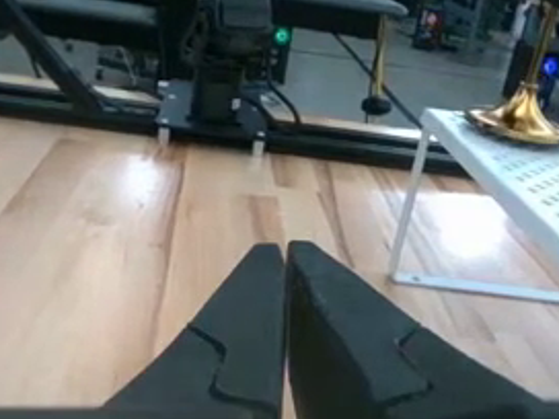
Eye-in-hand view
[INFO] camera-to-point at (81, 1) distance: 114.9 centimeters
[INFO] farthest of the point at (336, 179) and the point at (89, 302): the point at (336, 179)
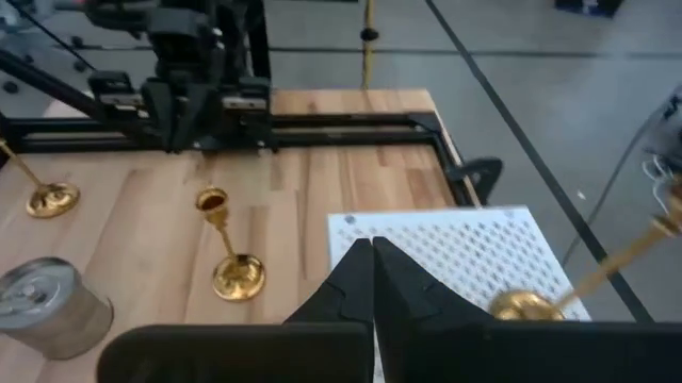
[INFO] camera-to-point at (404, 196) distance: 55.7 centimeters
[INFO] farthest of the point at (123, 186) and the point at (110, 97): the point at (123, 186)
